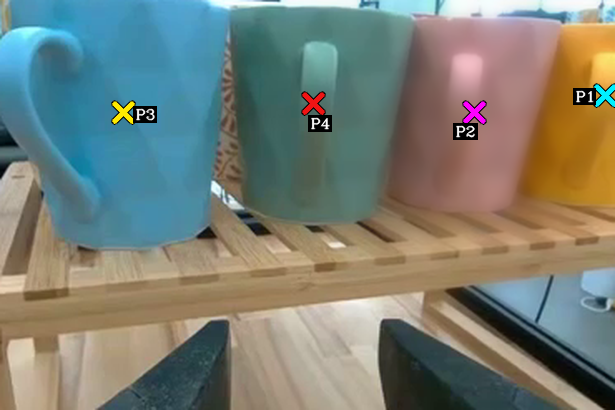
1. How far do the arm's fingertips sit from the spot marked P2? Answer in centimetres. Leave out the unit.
20
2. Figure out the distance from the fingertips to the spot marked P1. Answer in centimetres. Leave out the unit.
25
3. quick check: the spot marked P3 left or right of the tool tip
left
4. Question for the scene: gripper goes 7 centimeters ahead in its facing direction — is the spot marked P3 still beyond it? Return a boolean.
true
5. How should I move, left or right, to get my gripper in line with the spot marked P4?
right
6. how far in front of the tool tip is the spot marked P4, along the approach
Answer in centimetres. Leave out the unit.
14
